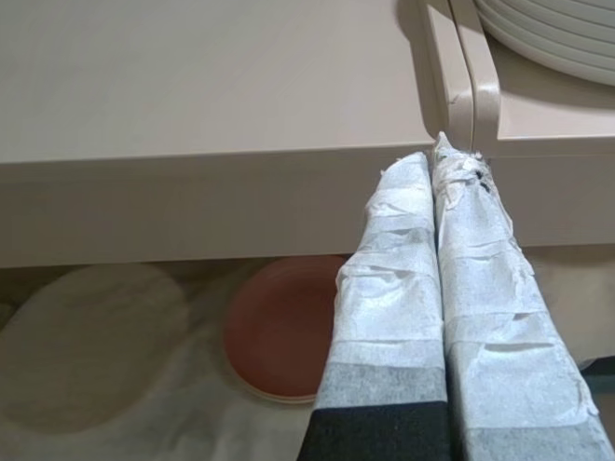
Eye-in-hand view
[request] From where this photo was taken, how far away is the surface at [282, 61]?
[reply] 38.6cm
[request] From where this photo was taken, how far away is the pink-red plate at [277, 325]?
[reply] 72.8cm
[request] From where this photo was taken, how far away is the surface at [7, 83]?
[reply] 39.9cm
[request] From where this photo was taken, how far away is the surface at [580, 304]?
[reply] 57.4cm
